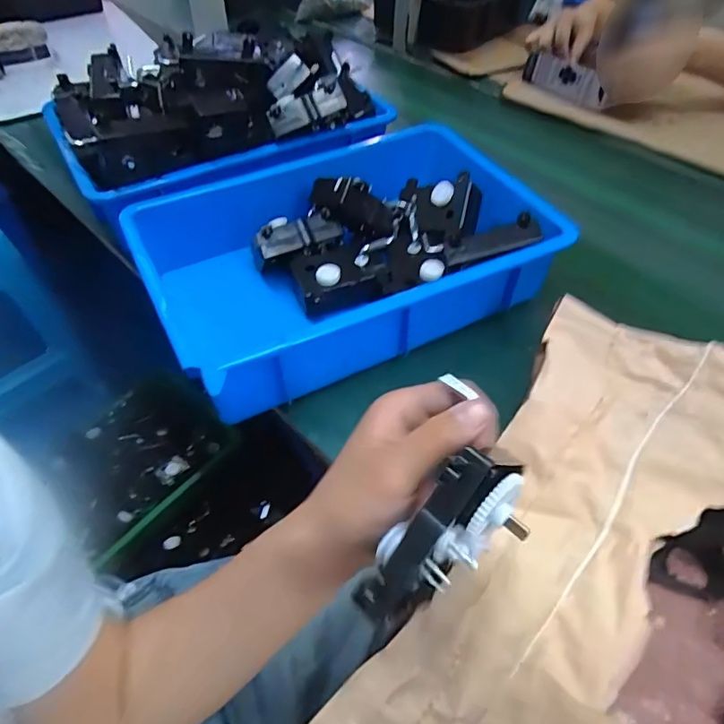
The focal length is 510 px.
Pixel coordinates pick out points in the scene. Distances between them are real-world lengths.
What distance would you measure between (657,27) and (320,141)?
0.63 metres

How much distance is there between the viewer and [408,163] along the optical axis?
635 mm

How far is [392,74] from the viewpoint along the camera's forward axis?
3.587 feet

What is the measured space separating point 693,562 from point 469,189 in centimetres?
43.4

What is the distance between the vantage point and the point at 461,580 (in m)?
0.39

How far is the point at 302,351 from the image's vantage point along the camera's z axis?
1.471 ft

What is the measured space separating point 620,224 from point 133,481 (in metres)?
0.98

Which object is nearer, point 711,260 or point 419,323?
point 419,323

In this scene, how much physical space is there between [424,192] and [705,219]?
0.42 m

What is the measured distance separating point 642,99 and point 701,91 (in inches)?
3.89

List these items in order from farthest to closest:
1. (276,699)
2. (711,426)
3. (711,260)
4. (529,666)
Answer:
(711,260) → (276,699) → (711,426) → (529,666)

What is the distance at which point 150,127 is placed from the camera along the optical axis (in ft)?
1.90

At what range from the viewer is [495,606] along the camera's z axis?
0.35 m

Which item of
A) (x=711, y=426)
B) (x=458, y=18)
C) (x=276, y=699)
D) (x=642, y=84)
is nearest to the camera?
(x=711, y=426)

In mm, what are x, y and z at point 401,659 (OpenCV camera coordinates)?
(28, 212, 361)

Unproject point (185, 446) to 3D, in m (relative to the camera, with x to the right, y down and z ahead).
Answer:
(-0.364, 0.175, 1.050)

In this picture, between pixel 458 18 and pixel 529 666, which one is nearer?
pixel 529 666

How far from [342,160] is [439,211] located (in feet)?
0.46

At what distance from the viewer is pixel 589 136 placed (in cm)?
87.4

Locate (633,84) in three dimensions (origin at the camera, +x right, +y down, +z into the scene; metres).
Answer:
(0.519, -0.530, 0.970)

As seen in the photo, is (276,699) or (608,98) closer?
(276,699)

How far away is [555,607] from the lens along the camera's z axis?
0.36 metres

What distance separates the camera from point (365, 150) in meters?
0.64
